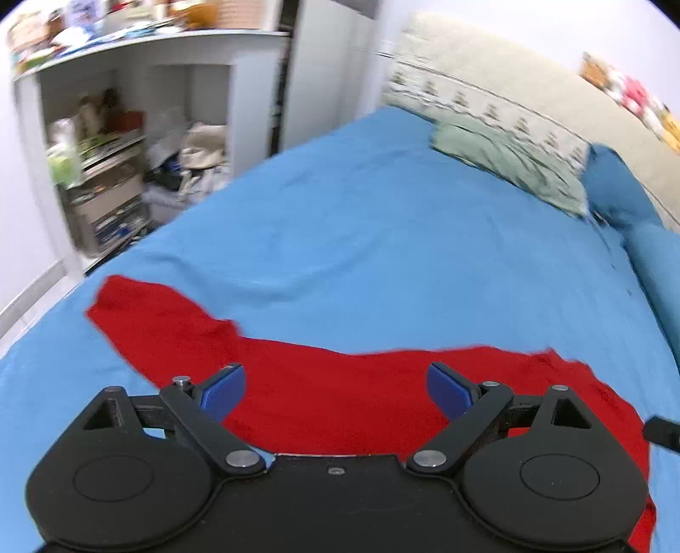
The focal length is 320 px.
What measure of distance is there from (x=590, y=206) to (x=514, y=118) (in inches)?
20.05

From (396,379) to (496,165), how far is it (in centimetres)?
93.5

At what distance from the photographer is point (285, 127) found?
0.979 meters

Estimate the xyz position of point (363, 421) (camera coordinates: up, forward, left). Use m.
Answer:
(-0.119, 0.280, -0.023)

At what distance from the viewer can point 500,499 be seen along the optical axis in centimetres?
4.4

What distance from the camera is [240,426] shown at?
249 mm

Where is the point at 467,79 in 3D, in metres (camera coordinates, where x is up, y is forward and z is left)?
(0.965, 1.074, -0.570)

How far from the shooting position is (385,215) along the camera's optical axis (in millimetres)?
553

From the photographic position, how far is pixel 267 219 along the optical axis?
45.8 cm

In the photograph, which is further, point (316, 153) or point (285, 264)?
point (316, 153)

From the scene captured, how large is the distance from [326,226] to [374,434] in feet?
1.061

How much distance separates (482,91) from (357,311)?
1.310 metres

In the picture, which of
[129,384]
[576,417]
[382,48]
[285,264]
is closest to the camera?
[576,417]

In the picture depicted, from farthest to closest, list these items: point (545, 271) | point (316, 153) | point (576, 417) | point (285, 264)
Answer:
point (316, 153) → point (545, 271) → point (285, 264) → point (576, 417)

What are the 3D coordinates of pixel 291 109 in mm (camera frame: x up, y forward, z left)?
(664, 970, 172)

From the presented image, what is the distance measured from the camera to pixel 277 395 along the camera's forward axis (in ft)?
0.918

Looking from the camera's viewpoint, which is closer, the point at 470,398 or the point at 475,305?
the point at 470,398

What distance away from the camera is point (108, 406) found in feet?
0.250

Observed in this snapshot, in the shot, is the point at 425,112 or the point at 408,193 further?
the point at 425,112

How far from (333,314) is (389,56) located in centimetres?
150.3

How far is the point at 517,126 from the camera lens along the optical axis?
1.085 metres

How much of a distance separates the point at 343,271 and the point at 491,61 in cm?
133.9

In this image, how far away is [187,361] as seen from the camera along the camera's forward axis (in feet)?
0.910
